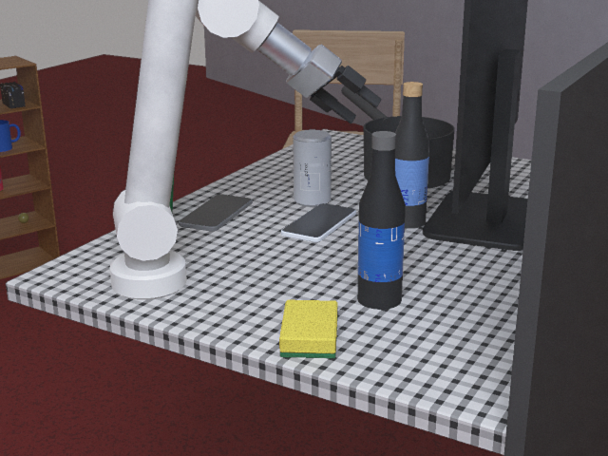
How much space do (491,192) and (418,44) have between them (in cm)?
346.0

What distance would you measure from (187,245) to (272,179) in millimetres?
343

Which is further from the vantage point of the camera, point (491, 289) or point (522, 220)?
point (522, 220)

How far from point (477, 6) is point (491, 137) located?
0.967ft

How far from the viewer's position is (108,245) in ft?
4.487

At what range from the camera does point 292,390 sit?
2.548 metres

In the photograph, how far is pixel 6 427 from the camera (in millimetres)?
2386

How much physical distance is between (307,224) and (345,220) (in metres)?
0.068

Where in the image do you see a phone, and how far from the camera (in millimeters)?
(216,213), 1472 millimeters

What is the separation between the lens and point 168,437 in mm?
2340

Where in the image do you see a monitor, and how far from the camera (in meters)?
(485, 130), 1.313 meters

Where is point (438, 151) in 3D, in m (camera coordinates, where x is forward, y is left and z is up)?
(1.585, -0.243, 0.138)

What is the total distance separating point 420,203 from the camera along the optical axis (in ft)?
4.635

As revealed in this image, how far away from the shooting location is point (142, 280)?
1.176 meters

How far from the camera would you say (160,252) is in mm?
1176

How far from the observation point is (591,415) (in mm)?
1238

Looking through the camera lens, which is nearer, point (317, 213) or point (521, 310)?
point (521, 310)

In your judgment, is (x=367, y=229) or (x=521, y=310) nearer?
(x=521, y=310)

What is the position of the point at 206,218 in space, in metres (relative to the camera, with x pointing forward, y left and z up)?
(1.452, 0.161, 0.017)
